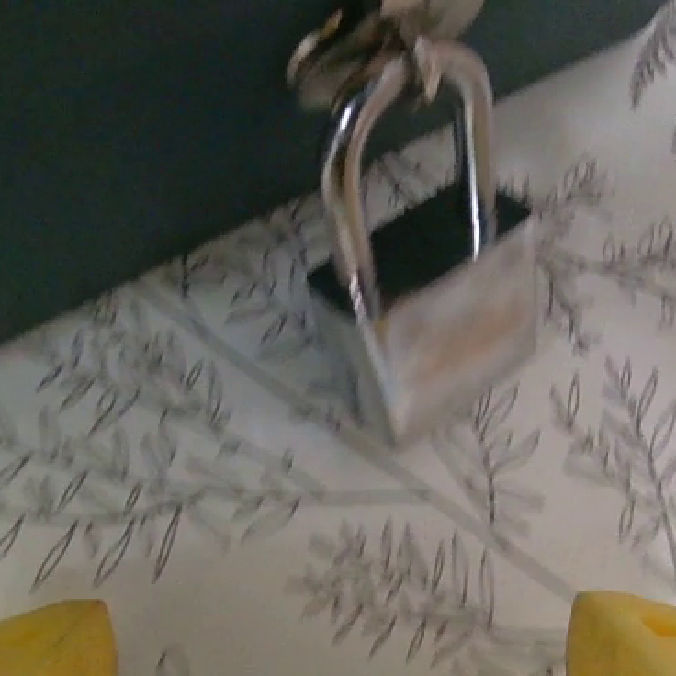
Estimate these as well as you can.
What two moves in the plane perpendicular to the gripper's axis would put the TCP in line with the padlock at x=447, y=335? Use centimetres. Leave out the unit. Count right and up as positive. 1.5, 3.2
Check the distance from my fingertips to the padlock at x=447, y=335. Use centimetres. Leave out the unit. 4.1
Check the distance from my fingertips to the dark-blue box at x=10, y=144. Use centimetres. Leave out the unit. 6.9
